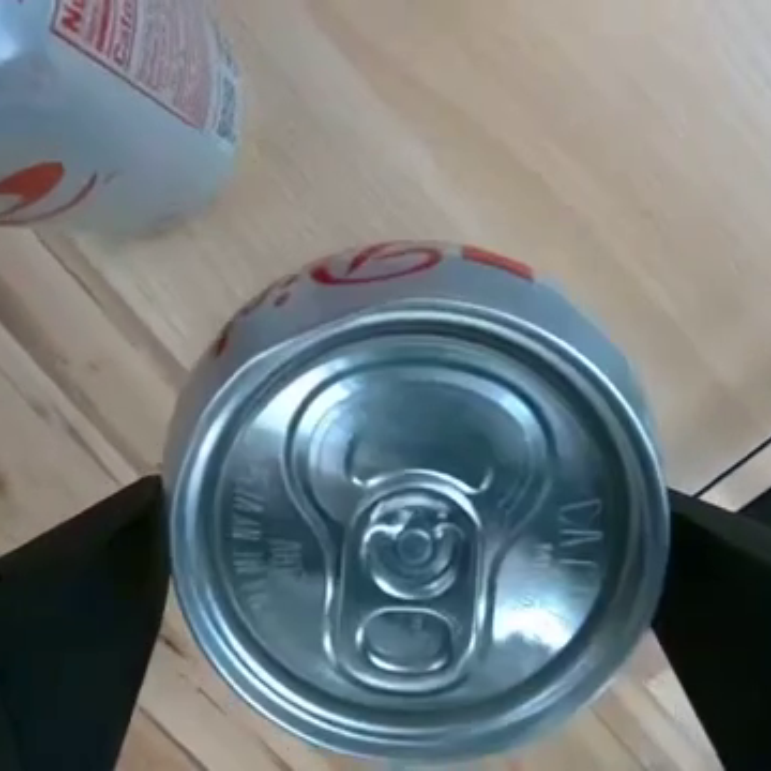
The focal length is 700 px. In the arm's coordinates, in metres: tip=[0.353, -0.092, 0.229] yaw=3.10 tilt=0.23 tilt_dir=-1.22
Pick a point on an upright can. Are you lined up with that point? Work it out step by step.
Upright can: at (416, 517)
Where the gripper would land: (415, 505)
Offset right in the image: about 0.000 m
Offset up in the image: about 0.005 m
Image right, in the arm's axes = (cos(yaw), sin(yaw)) = (cos(3.10), sin(3.10)) = (-0.999, 0.042)
Image up, in the arm's axes = (-sin(yaw), cos(yaw)) = (-0.042, -0.999)
Move = offset right * image right + offset up * image up = 0.000 * (-0.999, 0.042) + 0.005 * (-0.042, -0.999) = (0.000, -0.005) m
Goal = tip + move = (0.353, -0.092) + (0.000, -0.005) = (0.353, -0.097) m
Distance to move = sqrt(0.000^2 + (-0.005)^2) = 0.005 m
Lined up (within 0.02 m)? 0.005 < 0.02, so yes
